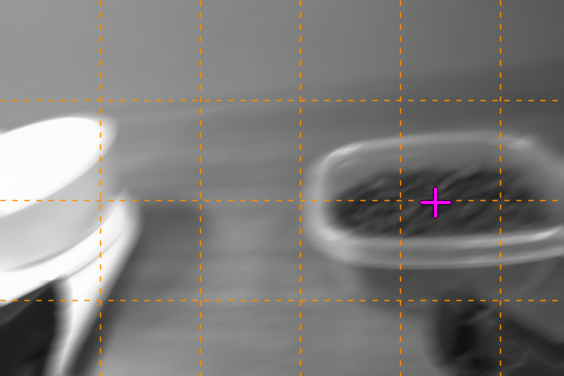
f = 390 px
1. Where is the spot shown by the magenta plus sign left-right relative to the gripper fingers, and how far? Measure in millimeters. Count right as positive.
127
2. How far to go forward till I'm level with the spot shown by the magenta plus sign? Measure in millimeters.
171
